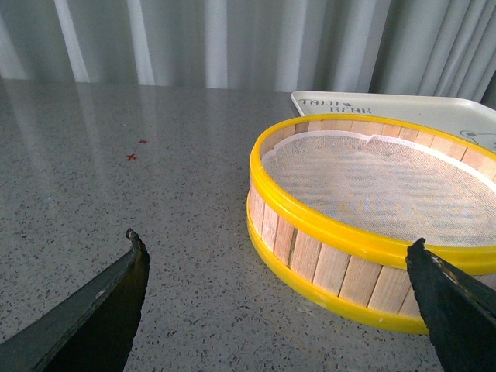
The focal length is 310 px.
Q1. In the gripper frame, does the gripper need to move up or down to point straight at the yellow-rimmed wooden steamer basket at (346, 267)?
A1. The gripper should go down.

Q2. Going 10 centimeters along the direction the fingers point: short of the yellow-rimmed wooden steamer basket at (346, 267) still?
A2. no

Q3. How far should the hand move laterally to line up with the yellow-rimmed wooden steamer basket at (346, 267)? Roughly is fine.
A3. Roughly 5 centimeters right.

